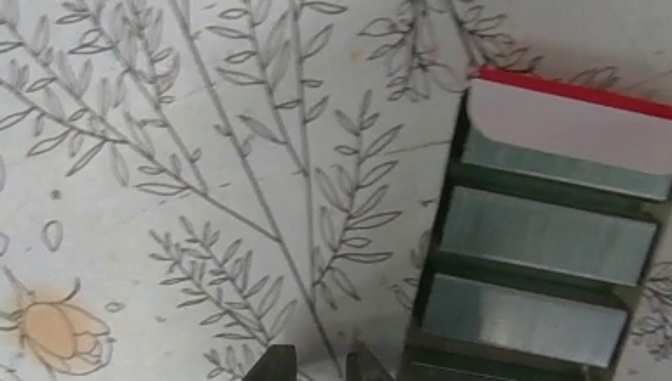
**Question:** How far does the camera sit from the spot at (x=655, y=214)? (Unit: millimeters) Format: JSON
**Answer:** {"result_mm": 133}

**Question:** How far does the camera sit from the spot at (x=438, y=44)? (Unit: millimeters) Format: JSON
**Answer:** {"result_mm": 134}

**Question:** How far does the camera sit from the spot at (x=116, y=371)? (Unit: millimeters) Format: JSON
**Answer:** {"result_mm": 153}

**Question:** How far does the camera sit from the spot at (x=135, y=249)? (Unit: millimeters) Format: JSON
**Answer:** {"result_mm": 146}

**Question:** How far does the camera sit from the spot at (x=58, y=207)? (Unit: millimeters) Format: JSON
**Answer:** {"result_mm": 144}

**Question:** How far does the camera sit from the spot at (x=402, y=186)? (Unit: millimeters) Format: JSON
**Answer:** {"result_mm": 141}

